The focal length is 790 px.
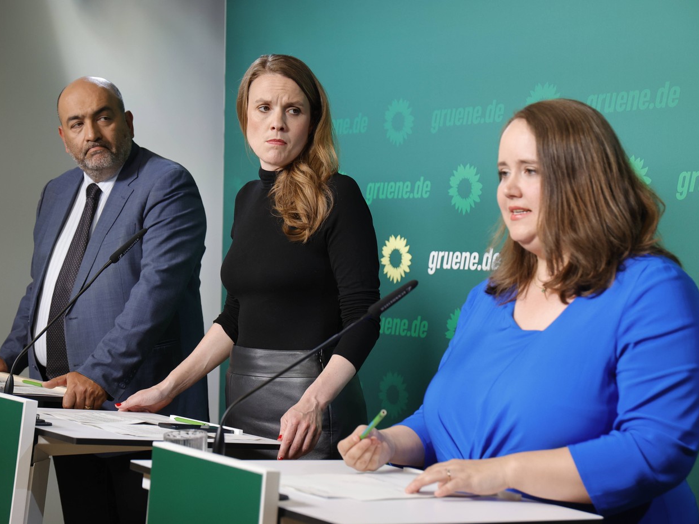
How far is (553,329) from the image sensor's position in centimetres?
144

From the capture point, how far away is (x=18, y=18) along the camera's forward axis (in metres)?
4.08

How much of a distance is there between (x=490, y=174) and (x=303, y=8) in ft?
5.06

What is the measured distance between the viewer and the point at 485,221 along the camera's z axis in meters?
3.00

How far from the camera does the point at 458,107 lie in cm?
315

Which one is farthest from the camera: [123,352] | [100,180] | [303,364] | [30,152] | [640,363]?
[30,152]

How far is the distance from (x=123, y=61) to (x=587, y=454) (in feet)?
12.3

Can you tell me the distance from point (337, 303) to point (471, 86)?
135 centimetres

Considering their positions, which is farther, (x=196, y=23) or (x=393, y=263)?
(x=196, y=23)

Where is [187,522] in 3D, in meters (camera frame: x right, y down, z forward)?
(-0.25, 0.40, 1.21)

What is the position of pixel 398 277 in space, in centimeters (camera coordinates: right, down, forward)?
(21, 6, 337)

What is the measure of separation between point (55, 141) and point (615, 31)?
2.86 m

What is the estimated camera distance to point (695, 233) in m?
2.41

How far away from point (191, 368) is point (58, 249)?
0.96 meters

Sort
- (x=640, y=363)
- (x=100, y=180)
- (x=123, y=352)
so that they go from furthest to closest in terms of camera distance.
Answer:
(x=100, y=180)
(x=123, y=352)
(x=640, y=363)

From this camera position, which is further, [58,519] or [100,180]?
[58,519]

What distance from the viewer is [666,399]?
1311mm

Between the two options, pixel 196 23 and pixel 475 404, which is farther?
pixel 196 23

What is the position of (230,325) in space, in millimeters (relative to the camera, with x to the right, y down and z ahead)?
(-361, 193, 2412)

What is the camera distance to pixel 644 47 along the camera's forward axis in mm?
2580

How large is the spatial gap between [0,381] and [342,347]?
126 centimetres

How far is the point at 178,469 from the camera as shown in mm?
1237

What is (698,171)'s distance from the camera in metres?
2.42
